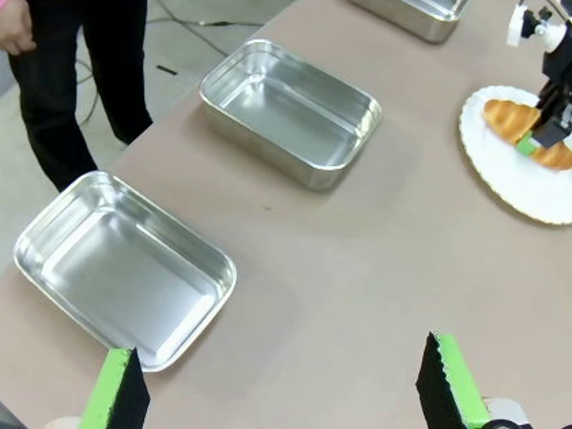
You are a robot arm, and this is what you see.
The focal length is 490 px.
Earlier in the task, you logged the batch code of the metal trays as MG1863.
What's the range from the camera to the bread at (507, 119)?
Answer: Around 60.6 cm
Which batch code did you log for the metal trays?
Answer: MG1863
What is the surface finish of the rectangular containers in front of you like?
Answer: They have a smooth, shiny, silvery metallic finish.
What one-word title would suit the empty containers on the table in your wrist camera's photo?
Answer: Trays
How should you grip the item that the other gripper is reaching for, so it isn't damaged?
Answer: Gently, without squeezing hard
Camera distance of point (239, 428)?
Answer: Around 40.2 cm
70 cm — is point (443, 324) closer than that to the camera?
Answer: Yes
